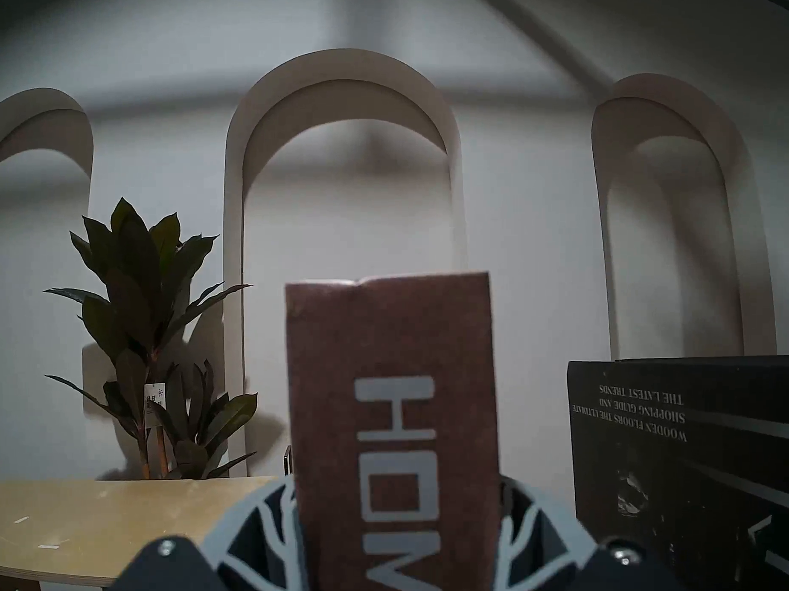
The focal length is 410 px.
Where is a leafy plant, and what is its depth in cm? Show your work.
Position in the image: (196, 423)
Endpoints: (164, 427), (255, 410)
Span in the image = √((255 - 164)² + (427 - 410)²) = 93 px
Actual span ≈ 26.6 cm
Depth = focal length × actual span / span in the image = 410 × 26.6 / 93 = 117.3 cm
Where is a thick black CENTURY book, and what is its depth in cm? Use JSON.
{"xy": [750, 473], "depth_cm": 11.0}
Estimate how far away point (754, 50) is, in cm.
153.2
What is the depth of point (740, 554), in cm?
11.4
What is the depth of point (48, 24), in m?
1.260
